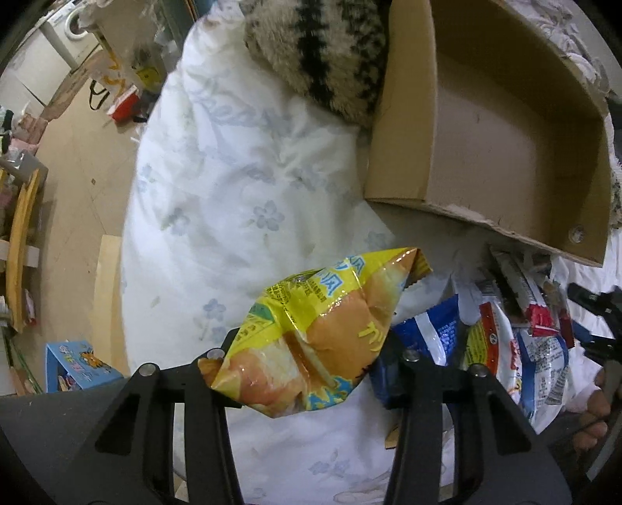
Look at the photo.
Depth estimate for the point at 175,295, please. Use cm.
15.3cm
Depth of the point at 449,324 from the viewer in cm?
14.0cm
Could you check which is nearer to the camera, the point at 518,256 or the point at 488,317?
The point at 488,317
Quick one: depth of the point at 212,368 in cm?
6.8cm
